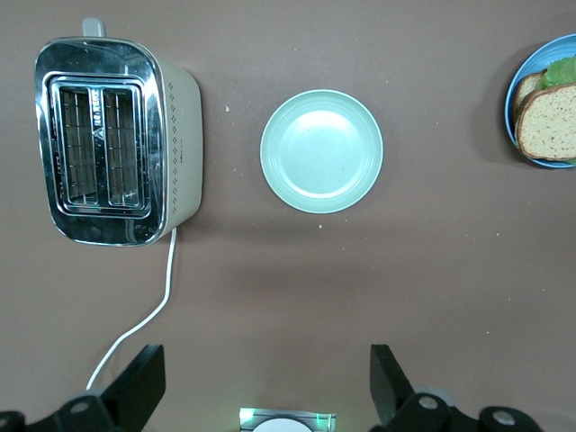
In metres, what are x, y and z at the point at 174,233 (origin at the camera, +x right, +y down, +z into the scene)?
(-0.210, 0.024, 0.626)

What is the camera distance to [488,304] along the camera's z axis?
2.103 feet

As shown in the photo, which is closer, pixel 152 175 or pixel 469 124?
pixel 152 175

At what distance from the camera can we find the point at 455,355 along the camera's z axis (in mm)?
667

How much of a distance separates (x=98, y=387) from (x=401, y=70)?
0.830 meters

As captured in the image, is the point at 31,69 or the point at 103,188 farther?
the point at 31,69

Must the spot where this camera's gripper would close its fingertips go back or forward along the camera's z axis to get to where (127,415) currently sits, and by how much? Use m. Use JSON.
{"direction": "back", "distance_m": 0.047}

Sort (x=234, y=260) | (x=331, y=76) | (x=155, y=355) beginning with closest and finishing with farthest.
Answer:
(x=155, y=355) → (x=331, y=76) → (x=234, y=260)

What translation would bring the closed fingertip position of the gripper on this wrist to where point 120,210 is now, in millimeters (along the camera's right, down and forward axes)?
(-202, -74, 267)

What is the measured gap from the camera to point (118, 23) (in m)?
0.554

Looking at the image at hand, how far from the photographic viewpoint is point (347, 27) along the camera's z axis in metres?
0.545

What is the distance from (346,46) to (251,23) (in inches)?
6.11

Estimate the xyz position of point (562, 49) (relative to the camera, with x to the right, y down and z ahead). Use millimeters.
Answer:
(419, -264, 536)

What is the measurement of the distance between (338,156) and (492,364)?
1.654 ft

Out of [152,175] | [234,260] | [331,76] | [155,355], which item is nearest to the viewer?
[155,355]

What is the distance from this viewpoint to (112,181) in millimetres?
430

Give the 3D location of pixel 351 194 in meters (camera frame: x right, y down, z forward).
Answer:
(0.102, -0.042, 0.587)

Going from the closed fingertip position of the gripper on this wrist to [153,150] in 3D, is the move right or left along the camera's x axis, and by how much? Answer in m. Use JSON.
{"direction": "left", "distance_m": 0.154}

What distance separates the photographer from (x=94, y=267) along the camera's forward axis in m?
0.649

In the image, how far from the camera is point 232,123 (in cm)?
58.3

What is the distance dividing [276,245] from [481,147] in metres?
0.385

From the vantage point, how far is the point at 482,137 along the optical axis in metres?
0.577

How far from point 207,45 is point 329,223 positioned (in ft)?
1.169

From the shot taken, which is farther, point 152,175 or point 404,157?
point 404,157

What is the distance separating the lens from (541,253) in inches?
24.26

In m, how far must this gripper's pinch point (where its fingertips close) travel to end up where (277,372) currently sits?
0.576

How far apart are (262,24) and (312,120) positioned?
16.8 cm
